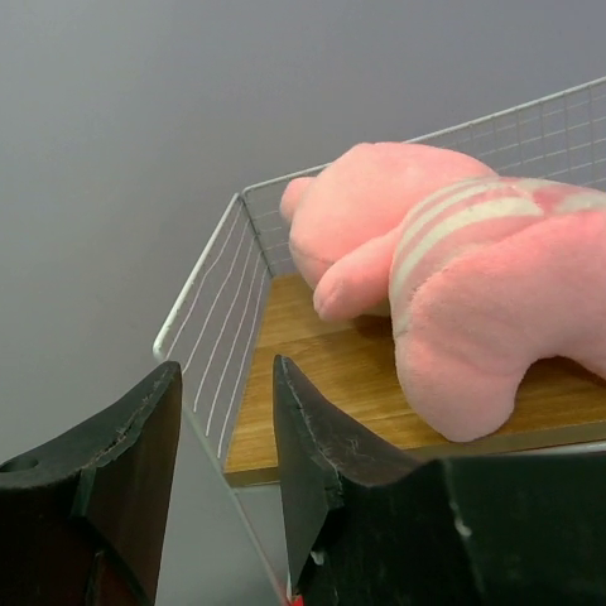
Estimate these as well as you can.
TCP-closest the wooden board at (564, 404) or the pink striped stuffed toy at (498, 274):
pink striped stuffed toy
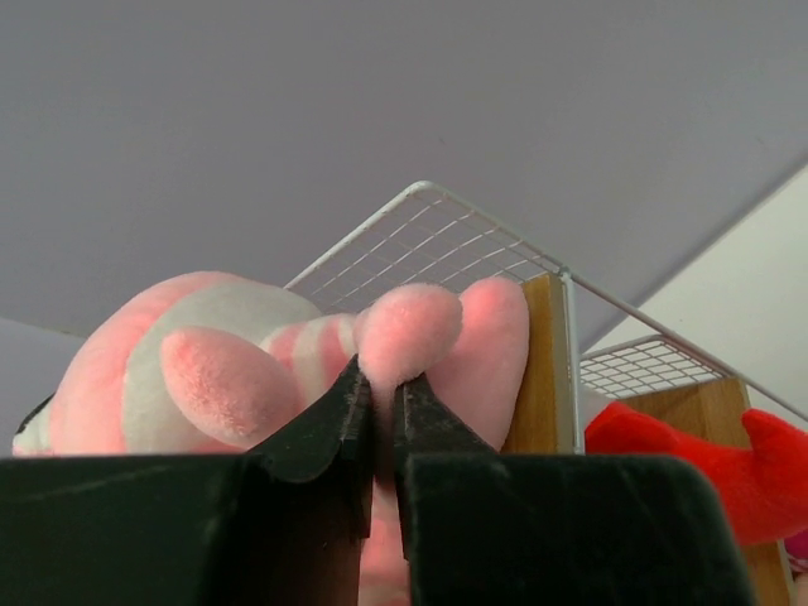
TCP-closest the pink striped stuffed toy at (211, 359) or the wooden board at (705, 410):
pink striped stuffed toy
